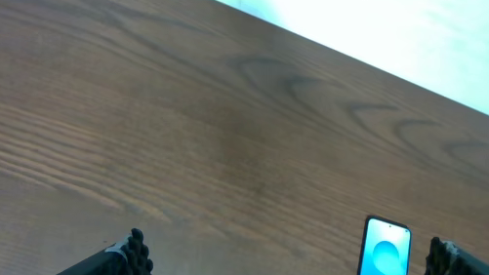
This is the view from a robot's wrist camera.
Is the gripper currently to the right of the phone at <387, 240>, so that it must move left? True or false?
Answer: False.
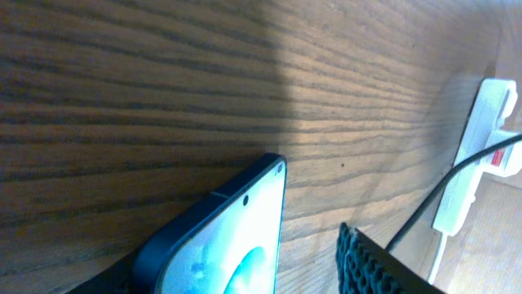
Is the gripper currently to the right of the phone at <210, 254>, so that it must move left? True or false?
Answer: True.
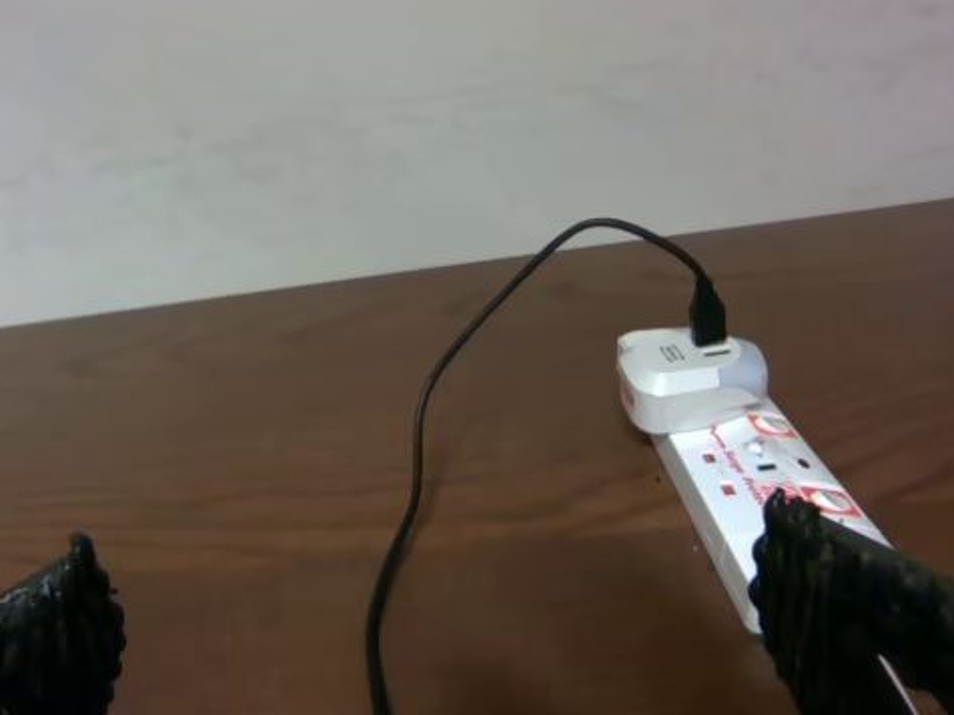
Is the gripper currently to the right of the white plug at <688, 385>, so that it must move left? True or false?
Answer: False.
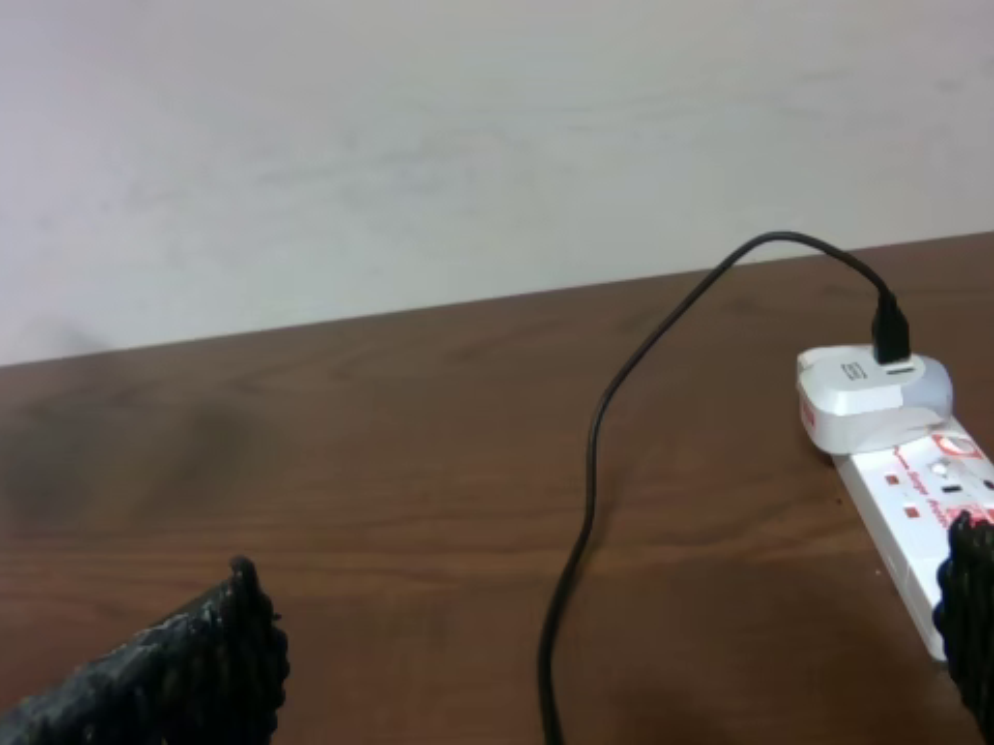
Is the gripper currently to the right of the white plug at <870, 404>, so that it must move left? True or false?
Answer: False.
